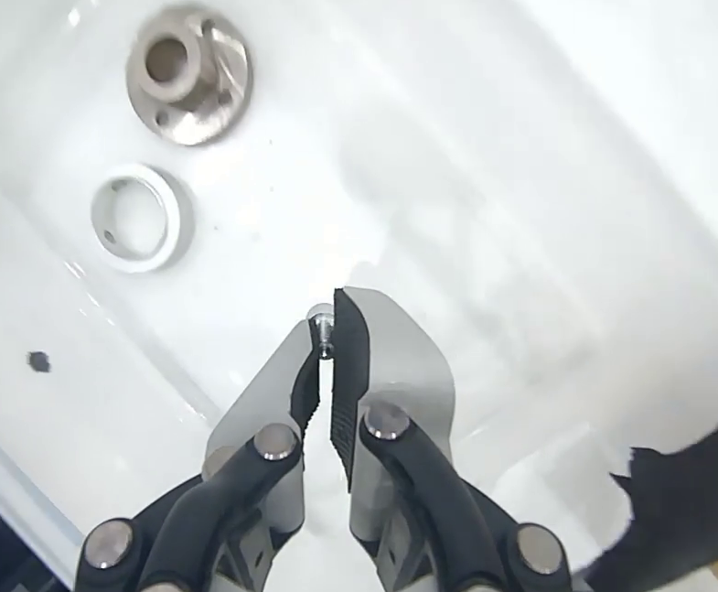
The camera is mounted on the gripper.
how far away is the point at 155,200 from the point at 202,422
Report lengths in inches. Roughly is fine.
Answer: 5
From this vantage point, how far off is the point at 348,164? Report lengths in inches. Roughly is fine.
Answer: 8
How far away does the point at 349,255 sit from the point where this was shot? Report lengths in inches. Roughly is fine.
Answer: 8
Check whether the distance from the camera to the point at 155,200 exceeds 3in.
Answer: Yes
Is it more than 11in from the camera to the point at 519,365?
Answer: No
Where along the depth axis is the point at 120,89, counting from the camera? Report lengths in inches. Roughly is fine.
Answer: 8
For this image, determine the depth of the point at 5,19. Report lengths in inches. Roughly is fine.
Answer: 8
